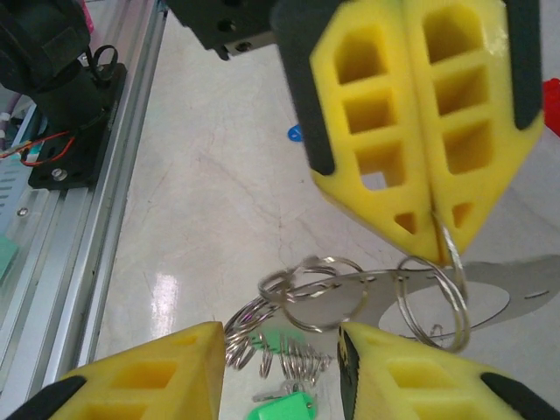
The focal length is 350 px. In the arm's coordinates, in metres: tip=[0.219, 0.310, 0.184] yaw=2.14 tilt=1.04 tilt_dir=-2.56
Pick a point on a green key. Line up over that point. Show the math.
Green key: pixel (296, 406)
Going straight down, the gripper lands at: (287, 398)
Error right in the picture ≈ 0.005 m
Error up in the picture ≈ -0.005 m
Picture right, in the arm's axes = (cos(yaw), sin(yaw)) = (cos(2.14), sin(2.14)) = (-0.539, 0.842)
Picture up, in the arm's axes = (-sin(yaw), cos(yaw)) = (-0.842, -0.539)
Move = error right × picture right + error up × picture up = 0.005 × (-0.539, 0.842) + (-0.005) × (-0.842, -0.539) = (0.002, 0.007) m
Goal = tip + move = (0.219, 0.310) + (0.002, 0.007) = (0.221, 0.317) m
Distance to move = √(0.002² + 0.007²) = 0.007 m
Lined up before moving (within 0.02 m)? 0.007 < 0.02, so yes
